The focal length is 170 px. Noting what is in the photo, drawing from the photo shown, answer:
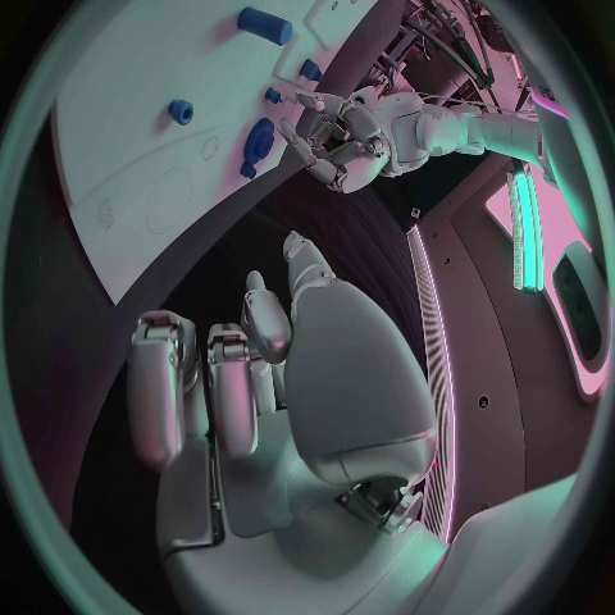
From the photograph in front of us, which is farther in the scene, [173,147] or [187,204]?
[187,204]

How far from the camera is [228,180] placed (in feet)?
0.732

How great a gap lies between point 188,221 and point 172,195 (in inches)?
2.32

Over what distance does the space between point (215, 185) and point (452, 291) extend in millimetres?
2096

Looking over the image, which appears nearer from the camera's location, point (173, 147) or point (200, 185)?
point (173, 147)

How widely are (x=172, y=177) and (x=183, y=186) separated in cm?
2.4

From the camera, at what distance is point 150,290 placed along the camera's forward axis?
0.634 feet

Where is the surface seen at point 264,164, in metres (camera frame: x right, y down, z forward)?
(-0.078, -0.235, 0.304)

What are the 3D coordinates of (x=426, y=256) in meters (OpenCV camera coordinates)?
(1.663, -0.544, 1.937)

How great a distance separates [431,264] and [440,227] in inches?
21.82

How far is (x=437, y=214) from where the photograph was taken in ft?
6.506

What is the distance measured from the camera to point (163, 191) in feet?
0.389

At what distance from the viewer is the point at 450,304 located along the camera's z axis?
1389 mm

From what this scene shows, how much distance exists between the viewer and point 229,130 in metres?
0.151

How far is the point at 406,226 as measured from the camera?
231.8cm

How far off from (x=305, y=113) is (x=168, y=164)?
35.6 centimetres

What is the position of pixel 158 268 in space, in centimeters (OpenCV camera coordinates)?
(-20.4, -4.4, 19.2)

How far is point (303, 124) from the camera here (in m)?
0.338

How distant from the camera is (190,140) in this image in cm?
11.1

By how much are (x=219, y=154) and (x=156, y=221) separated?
98mm
